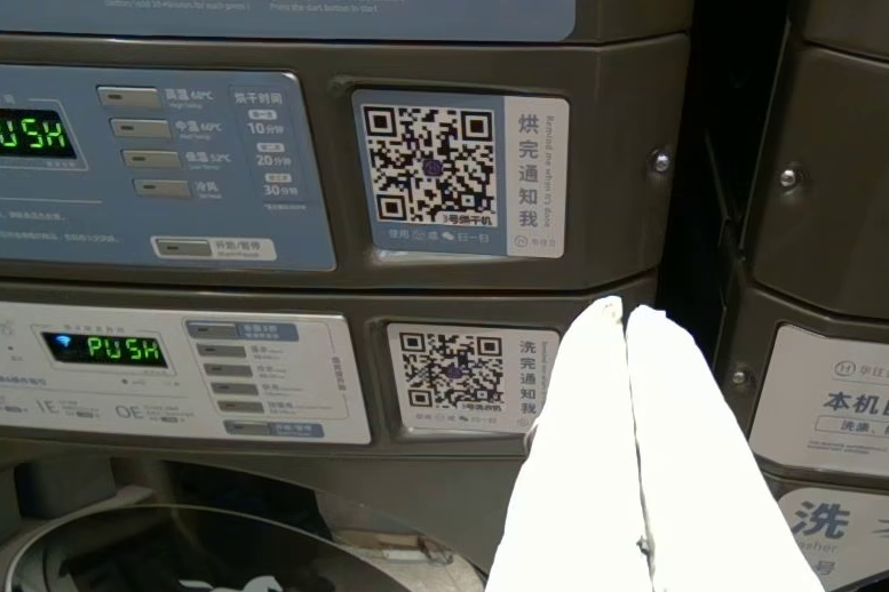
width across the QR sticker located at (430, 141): 60 mm
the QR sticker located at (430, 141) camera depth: 352 mm
